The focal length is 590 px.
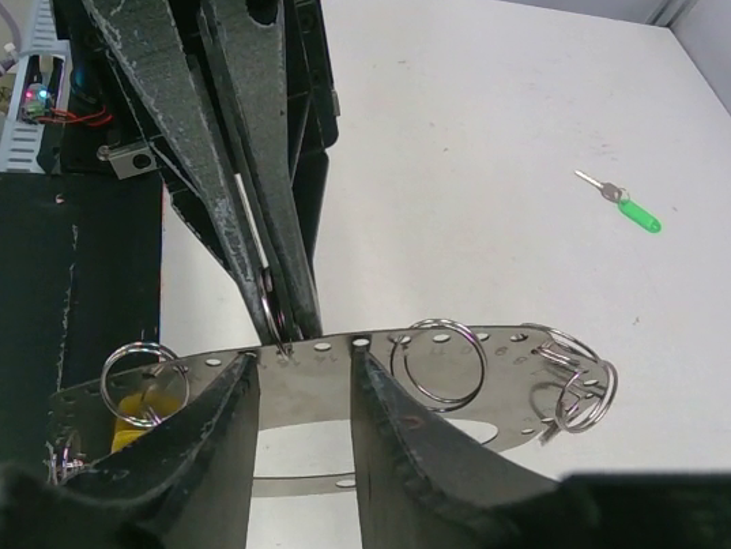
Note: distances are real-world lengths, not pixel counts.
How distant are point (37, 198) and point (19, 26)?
0.719 feet

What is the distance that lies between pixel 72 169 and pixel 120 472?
440 mm

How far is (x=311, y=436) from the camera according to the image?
0.386 meters

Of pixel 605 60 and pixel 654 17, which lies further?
pixel 654 17

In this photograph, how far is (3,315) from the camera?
0.368 meters

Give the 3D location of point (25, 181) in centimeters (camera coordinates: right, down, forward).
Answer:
(-26.2, -7.2, 43.0)

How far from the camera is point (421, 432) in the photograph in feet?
0.307

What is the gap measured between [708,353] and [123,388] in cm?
53.5

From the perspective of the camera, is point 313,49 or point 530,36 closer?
point 313,49

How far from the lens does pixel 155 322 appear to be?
1.310ft

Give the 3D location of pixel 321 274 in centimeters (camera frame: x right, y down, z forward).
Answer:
(-3.6, 0.0, 46.6)

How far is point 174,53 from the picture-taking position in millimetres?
137

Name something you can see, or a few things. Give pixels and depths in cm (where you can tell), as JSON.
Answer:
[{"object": "green-headed key", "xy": [641, 217], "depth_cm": 62.3}, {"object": "keyring", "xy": [481, 378]}, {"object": "yellow-headed key", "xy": [127, 420], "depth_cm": 14.8}]

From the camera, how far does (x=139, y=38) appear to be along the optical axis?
13.6cm

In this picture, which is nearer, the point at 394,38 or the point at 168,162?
the point at 168,162

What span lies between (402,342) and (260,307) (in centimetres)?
3.6

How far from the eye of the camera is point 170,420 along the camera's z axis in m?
0.094

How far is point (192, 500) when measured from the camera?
0.064 meters
